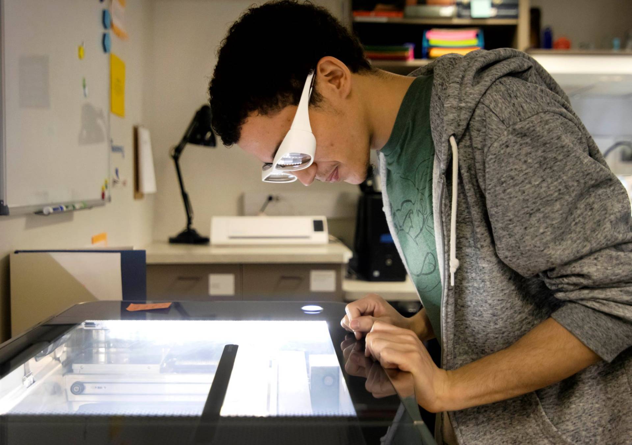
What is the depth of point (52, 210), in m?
1.329
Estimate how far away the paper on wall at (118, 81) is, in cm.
204.3
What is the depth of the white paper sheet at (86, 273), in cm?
108.9
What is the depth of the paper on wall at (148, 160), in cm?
239.6
